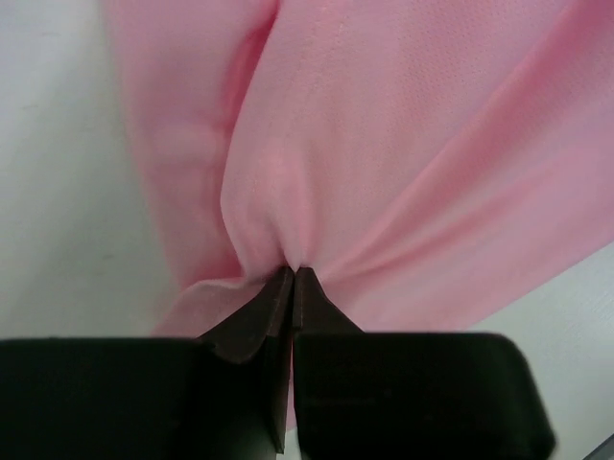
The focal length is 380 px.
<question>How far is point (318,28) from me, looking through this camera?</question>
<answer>11.5 cm</answer>
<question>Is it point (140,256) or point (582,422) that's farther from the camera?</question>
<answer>point (582,422)</answer>
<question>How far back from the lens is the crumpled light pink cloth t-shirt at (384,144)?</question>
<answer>13.5 cm</answer>
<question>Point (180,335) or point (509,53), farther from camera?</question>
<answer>point (180,335)</answer>
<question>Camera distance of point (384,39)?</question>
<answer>12.1 cm</answer>
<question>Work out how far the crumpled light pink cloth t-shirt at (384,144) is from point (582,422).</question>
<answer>25.6 cm</answer>
